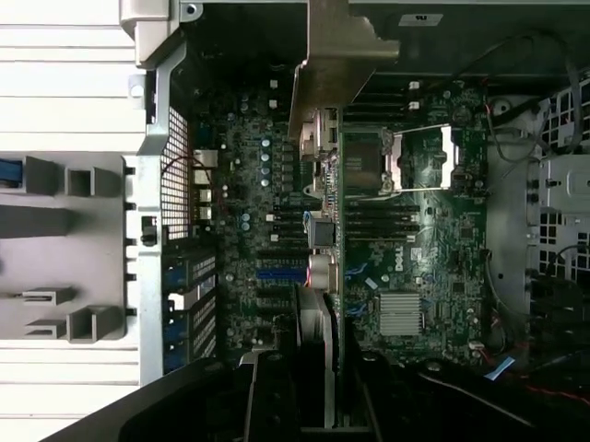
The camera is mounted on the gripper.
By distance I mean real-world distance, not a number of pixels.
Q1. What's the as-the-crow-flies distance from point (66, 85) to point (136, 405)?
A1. 44.0 cm

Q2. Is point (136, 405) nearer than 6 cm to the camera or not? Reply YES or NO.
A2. NO

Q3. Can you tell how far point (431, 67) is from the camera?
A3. 35.9 cm

